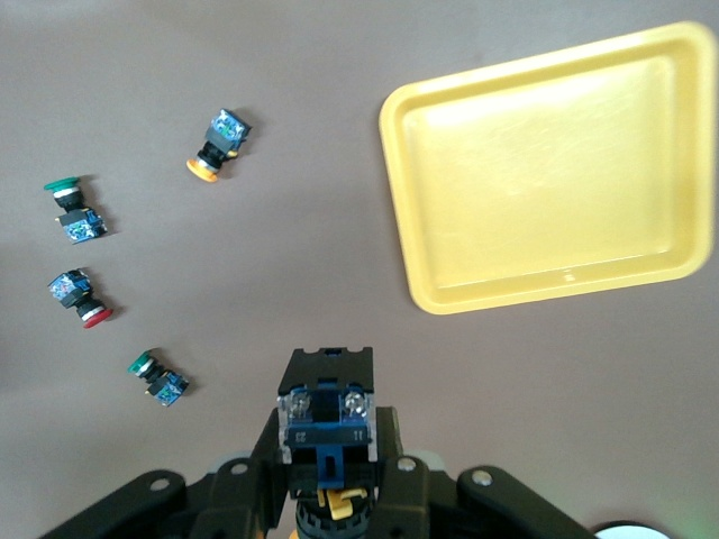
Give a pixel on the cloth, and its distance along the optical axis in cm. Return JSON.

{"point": null, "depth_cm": null}

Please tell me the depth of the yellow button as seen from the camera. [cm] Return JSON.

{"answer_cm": 49.1}

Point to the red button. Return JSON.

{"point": [80, 300]}

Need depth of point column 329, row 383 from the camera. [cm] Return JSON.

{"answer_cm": 13.8}

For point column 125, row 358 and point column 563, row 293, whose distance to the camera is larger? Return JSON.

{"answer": "point column 125, row 358"}

